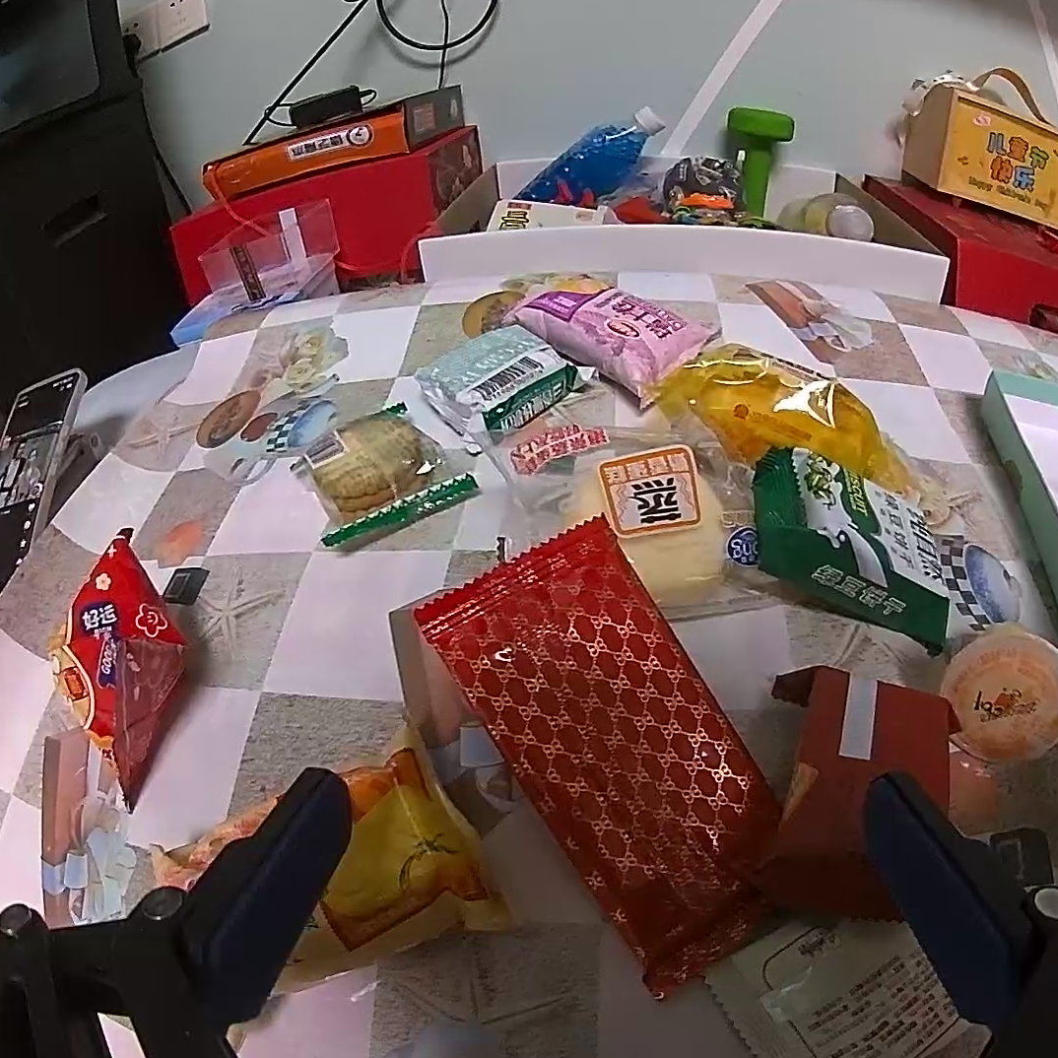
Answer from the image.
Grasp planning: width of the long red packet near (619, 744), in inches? 2.1 in or so.
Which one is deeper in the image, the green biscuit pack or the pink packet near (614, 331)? The pink packet is further away.
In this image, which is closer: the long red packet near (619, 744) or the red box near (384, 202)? Looks like the long red packet.
